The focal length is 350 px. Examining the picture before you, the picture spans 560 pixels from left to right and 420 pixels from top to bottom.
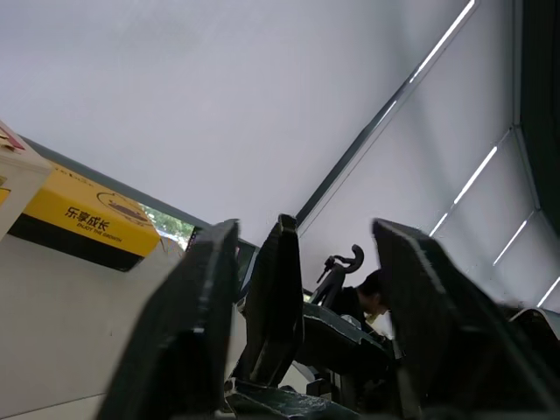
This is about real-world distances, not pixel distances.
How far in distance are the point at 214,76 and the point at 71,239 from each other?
0.552 metres

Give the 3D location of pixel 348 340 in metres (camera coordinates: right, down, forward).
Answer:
(0.029, 0.056, 0.144)

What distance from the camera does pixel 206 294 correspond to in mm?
64

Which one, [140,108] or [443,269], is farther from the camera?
[140,108]

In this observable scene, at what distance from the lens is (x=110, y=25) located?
2.115 ft

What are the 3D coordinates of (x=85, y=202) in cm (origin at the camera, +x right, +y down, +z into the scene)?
(-25.3, -0.8, 44.4)

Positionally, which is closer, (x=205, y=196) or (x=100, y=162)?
(x=100, y=162)

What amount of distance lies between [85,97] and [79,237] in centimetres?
35.4

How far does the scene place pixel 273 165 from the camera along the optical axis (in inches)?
43.37

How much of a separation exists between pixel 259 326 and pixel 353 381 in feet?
0.202

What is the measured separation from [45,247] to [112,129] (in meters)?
0.367

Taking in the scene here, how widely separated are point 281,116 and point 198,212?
1.225 ft

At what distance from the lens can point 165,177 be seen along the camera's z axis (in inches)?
34.80

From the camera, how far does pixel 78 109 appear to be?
2.184 feet

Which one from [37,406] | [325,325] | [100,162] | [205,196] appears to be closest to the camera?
[325,325]

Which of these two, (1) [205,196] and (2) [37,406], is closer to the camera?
(2) [37,406]

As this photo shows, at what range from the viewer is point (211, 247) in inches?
3.05

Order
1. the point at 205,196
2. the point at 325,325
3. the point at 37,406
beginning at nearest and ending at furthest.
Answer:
the point at 325,325 < the point at 37,406 < the point at 205,196

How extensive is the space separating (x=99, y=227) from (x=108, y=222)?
0.014m

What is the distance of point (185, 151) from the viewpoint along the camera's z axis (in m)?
0.896

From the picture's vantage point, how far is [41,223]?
1.380ft

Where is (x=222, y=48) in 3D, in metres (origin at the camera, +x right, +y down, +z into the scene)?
(-0.138, -0.384, 0.822)

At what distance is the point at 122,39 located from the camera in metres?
0.672
